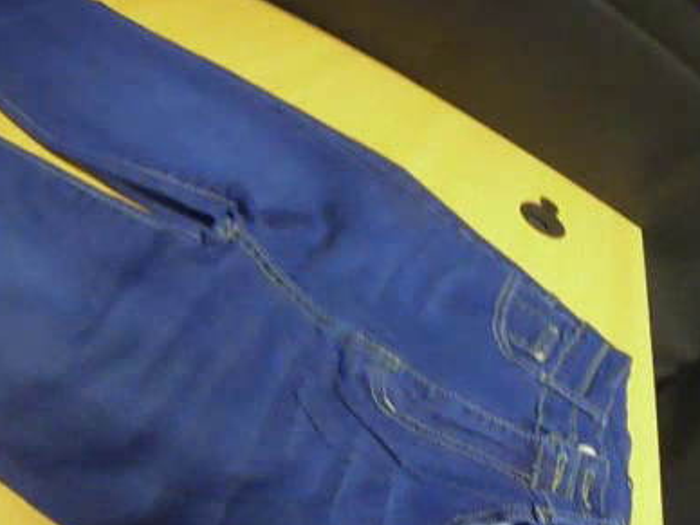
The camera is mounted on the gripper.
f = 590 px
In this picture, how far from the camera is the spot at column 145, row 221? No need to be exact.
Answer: 29 centimetres
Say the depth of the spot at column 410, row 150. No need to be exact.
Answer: 50 centimetres
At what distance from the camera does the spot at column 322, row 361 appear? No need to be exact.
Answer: 28 centimetres
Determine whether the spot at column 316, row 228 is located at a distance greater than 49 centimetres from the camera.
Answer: no
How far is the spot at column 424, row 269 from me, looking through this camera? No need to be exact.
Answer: 37 centimetres
